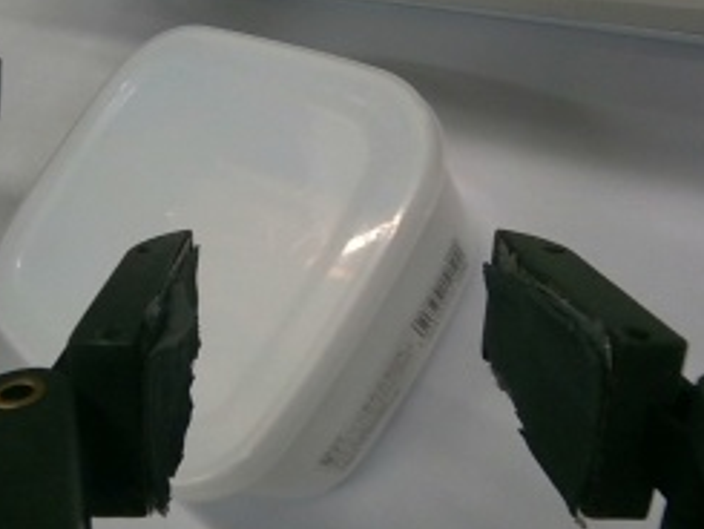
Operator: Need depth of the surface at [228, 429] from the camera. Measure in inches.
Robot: Roughly 5.3 in.
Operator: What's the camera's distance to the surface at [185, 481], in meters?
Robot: Roughly 0.135 m.
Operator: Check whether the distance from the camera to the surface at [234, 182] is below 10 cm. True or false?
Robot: False.
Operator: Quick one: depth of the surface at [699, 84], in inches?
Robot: Roughly 7.5 in.
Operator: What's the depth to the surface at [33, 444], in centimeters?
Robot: Roughly 5.9 cm.
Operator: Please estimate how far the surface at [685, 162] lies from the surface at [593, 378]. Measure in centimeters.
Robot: Roughly 13.3 cm.
